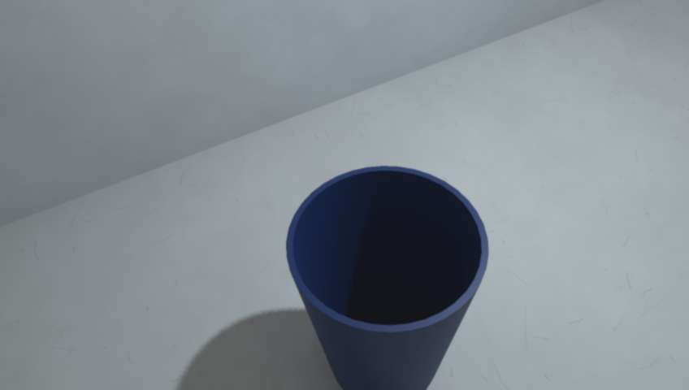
the cup @ (386, 272) depth value ... 35 cm
the point at (235, 166) depth value ... 46 cm
the point at (435, 89) depth value ... 51 cm
the point at (118, 322) depth value ... 38 cm
the point at (19, 251) depth value ... 42 cm
the point at (436, 57) depth value ... 52 cm
camera-to-point at (374, 197) distance ... 31 cm
depth to the point at (342, 269) ... 34 cm
